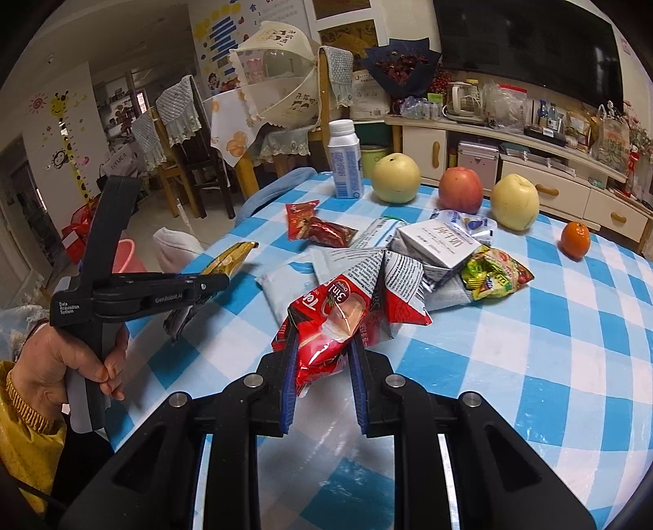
the red sachet @ (x=339, y=321) z distance from camera:
11.3 cm
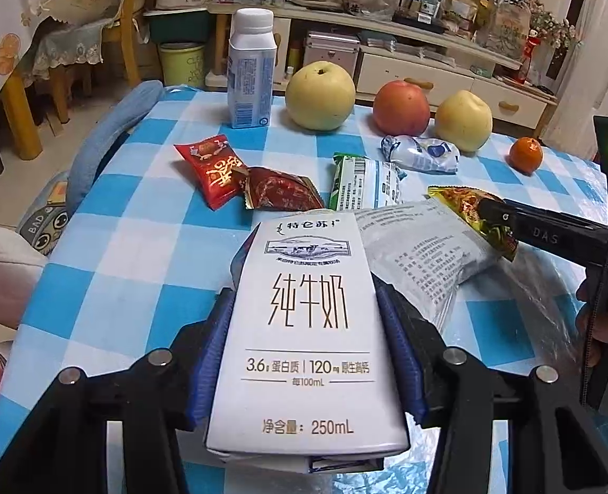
the milk carton @ (x=307, y=332) z distance from camera:
10.1 cm
